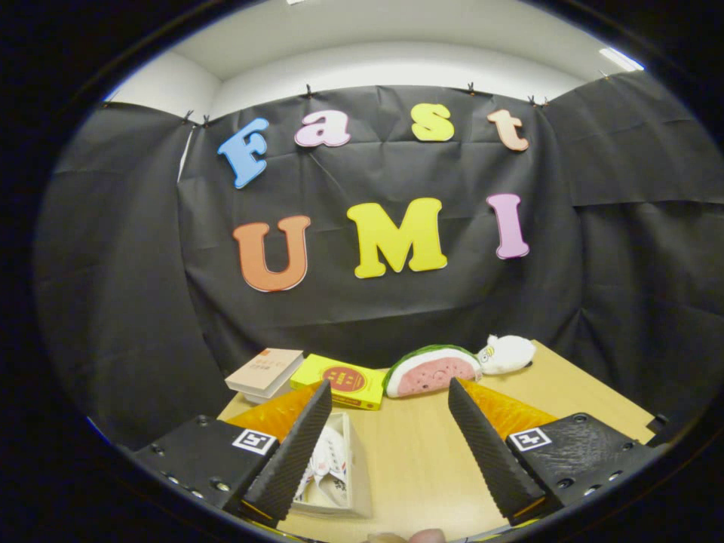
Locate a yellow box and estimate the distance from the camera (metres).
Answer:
(339, 380), 0.631 metres

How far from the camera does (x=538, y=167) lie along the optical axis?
31.01 inches

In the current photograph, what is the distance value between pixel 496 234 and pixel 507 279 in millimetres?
218

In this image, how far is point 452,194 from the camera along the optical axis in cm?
83.9

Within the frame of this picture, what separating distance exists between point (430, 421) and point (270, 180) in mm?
1082

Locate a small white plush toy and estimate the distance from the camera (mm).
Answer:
(508,353), 597 mm

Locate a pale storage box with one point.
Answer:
(351, 467)

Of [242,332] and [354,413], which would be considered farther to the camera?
[242,332]

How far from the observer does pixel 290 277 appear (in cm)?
90.1

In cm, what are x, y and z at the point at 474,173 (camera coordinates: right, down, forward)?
(43.6, -45.9, 82.1)

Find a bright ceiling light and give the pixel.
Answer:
(621, 58)

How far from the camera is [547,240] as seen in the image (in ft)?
2.75

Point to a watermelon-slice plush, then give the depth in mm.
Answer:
(432,371), 598 mm

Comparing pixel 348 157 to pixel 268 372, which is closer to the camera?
pixel 268 372

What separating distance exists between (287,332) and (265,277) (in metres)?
0.26

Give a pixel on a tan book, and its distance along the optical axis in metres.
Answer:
(266,371), 0.648 metres

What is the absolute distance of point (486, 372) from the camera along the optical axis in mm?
628

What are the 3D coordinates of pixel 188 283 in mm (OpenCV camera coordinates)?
(-795, 54, 889)

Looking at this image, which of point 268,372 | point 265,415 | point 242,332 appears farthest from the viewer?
point 242,332

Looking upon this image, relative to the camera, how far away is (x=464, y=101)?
776 mm

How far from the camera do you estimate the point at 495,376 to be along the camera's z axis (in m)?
0.60

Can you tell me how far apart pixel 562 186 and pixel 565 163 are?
0.569 feet

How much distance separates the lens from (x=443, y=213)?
2.790 ft
